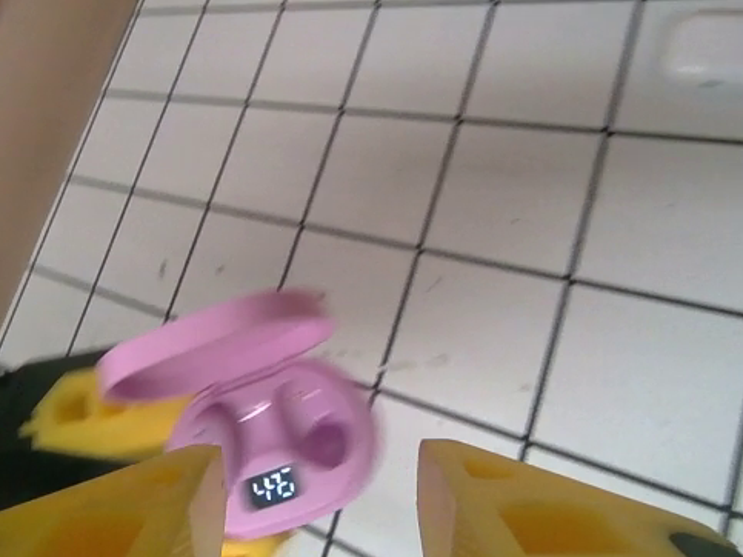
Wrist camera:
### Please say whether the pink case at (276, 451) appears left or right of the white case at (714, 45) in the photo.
Left

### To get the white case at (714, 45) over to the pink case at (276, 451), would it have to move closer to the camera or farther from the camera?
Closer

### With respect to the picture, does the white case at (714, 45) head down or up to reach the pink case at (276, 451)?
Down

